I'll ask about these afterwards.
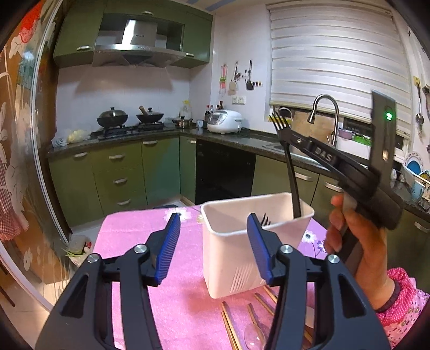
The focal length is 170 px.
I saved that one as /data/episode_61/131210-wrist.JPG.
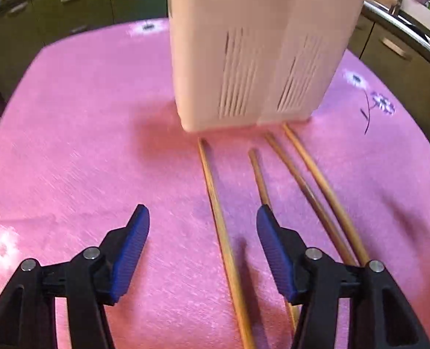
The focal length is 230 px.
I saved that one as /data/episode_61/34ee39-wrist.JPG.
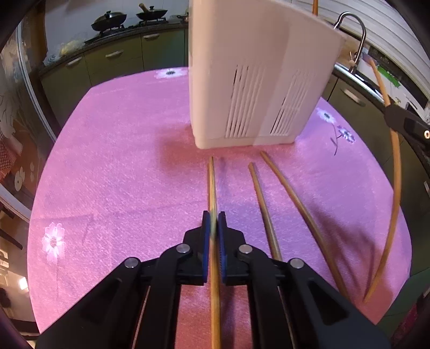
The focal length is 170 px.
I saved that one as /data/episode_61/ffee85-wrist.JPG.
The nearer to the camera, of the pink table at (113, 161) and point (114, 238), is point (114, 238).
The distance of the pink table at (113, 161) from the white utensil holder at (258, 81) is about 0.6 ft.
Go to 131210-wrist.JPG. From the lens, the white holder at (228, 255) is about 0.5 ft away.
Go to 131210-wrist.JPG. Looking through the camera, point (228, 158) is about 3.8 ft away.
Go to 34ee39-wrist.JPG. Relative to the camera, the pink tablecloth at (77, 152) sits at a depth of 0.6 ft.
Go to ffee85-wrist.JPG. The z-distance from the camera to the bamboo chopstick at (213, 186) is 0.5 ft.
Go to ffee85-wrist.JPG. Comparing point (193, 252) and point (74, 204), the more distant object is point (74, 204).
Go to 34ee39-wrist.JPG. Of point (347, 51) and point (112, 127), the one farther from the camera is point (347, 51).
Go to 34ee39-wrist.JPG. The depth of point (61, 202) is 0.5 ft.
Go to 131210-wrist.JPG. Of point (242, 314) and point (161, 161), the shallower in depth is point (242, 314).
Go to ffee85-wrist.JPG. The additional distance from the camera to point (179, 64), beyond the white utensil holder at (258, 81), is 3.9 ft.
